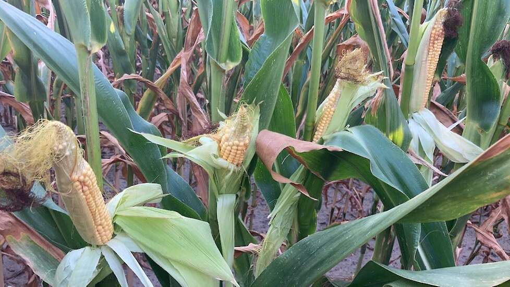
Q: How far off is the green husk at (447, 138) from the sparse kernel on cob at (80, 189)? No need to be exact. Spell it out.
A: Seventy centimetres.
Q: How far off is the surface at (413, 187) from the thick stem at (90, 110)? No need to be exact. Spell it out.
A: Forty-seven centimetres.
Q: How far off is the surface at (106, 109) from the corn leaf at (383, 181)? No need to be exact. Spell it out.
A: Forty-three centimetres.
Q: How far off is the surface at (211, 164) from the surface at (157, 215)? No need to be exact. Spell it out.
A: Eleven centimetres.
